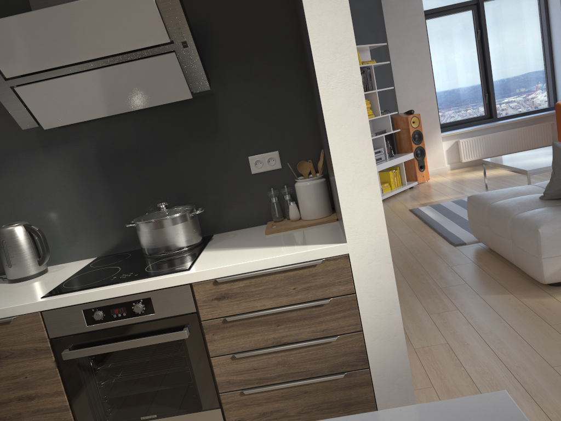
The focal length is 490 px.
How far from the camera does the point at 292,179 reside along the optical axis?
234 cm

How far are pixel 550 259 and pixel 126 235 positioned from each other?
2.41 m

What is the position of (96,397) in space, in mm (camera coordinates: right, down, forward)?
(-732, 740, 1928)

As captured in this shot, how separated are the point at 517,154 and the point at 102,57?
466 centimetres

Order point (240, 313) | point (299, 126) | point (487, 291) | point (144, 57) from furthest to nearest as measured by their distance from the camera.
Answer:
point (487, 291) > point (299, 126) > point (144, 57) > point (240, 313)

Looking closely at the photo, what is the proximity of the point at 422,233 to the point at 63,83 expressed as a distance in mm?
3540

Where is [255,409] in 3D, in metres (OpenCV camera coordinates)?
(-0.10, 0.78, 1.91)

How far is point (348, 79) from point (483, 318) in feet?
5.94

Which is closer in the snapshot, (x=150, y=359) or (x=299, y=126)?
(x=150, y=359)

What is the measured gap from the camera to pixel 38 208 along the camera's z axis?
94.7 inches

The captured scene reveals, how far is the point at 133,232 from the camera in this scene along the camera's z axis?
2.42 m

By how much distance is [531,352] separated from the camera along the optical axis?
7.74ft

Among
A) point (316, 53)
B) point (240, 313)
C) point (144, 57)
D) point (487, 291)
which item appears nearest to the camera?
point (316, 53)

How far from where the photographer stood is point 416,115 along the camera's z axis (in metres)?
6.98

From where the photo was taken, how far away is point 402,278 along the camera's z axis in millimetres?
3649

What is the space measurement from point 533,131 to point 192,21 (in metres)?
6.83

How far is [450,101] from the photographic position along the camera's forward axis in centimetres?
786

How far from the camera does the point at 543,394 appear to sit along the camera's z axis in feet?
6.70

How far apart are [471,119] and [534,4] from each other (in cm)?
195

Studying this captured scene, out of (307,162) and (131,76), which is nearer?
(131,76)

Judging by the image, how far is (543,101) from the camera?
25.7ft

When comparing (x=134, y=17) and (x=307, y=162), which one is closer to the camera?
(x=134, y=17)

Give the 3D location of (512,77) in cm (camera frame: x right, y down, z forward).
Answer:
(371, -212, 777)
